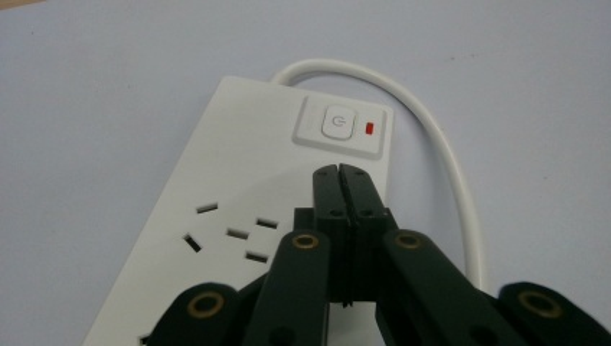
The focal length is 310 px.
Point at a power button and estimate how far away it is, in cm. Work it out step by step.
Pixel: (339, 121)
Endpoints: (325, 120), (352, 125)
Size in the image = √((352 − 325)² + (125 − 120)²) = 27 px
Physical size ≈ 1.2 cm
Depth = focal length × physical size / size in the image = 310 × 1.2 / 27 = 13.8 cm
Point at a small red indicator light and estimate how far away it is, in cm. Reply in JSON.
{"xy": [371, 129], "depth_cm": 13.7}
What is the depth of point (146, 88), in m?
0.180
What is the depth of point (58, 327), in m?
0.118
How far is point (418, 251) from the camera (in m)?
0.069
